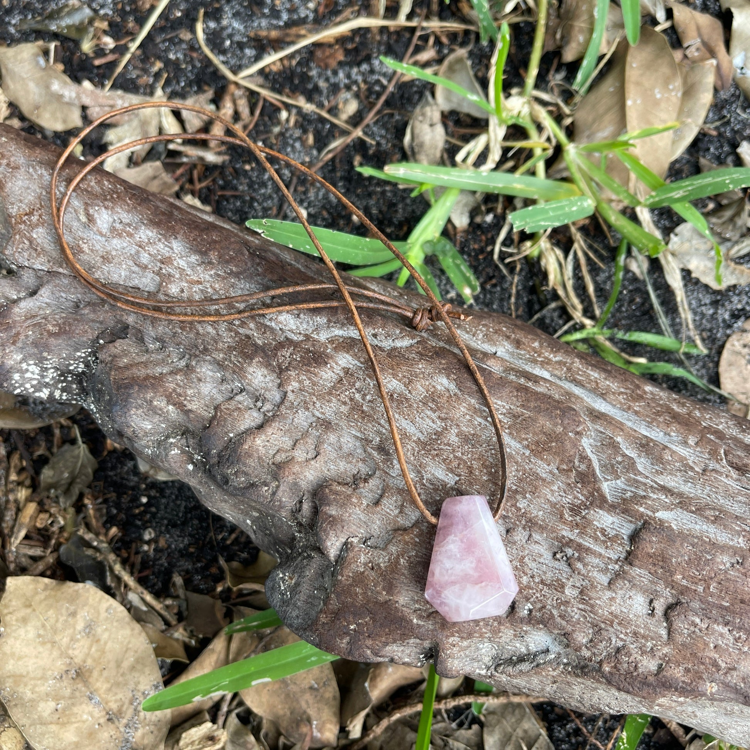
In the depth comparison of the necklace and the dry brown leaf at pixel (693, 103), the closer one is the necklace.
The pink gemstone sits nine inches from the camera.
